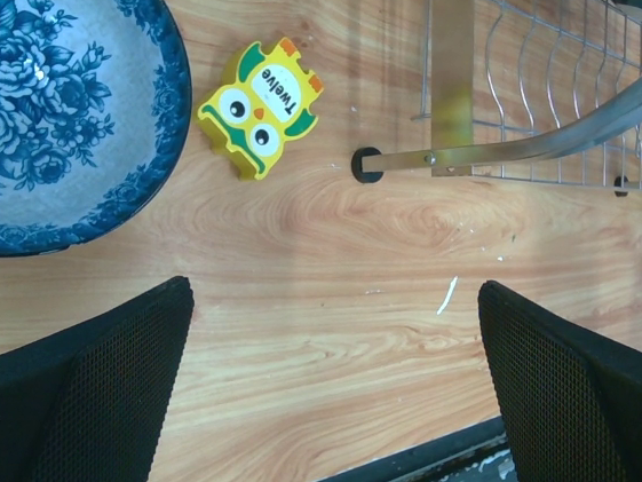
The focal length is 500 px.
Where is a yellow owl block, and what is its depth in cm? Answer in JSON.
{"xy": [256, 116], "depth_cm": 25.3}
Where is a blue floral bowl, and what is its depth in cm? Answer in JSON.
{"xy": [17, 80], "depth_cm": 19.6}
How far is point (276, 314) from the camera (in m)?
0.286
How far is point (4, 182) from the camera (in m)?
0.189
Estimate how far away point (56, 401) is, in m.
0.077
